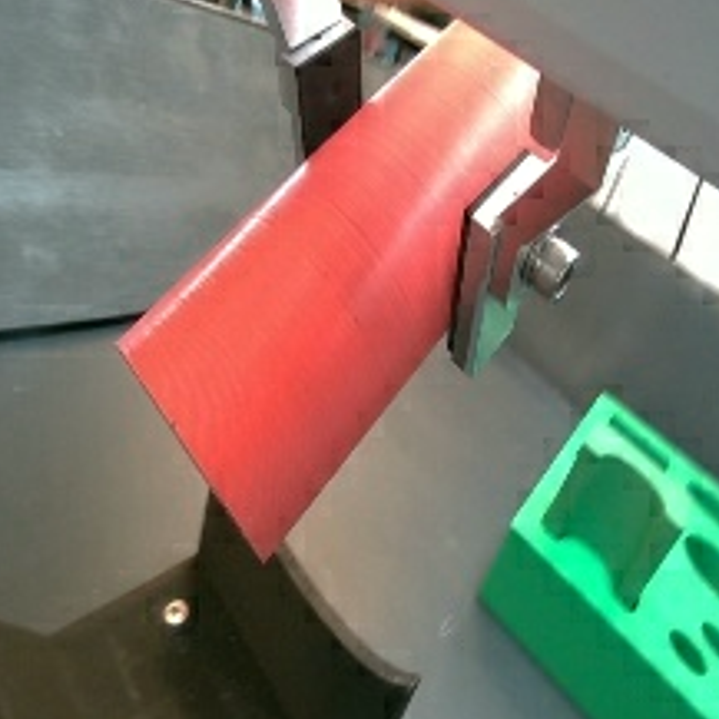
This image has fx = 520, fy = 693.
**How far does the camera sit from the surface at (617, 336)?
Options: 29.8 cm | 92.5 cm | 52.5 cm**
52.5 cm

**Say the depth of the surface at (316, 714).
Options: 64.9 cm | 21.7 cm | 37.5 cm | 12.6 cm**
21.7 cm

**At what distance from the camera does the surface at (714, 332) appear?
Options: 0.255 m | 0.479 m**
0.479 m

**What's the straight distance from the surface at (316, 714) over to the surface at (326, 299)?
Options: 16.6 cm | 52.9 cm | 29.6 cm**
16.6 cm

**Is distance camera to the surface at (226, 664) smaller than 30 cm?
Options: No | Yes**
Yes

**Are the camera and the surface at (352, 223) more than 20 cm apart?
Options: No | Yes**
No

